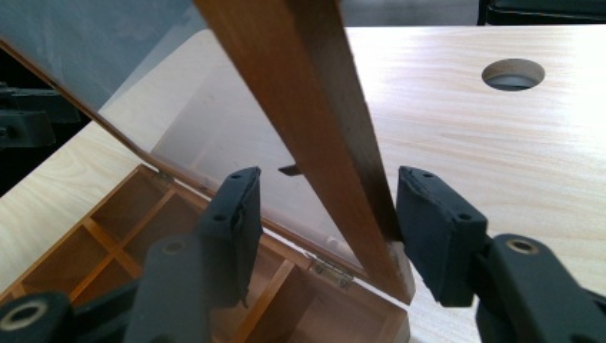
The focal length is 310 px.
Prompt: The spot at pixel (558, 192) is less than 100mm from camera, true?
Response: No

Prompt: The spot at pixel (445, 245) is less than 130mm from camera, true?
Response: Yes

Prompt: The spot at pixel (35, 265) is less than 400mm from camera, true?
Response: Yes

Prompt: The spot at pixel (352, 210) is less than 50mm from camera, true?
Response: No

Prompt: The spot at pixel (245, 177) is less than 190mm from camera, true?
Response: Yes

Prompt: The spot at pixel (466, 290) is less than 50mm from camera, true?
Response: No

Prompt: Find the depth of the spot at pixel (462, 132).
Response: Roughly 266mm

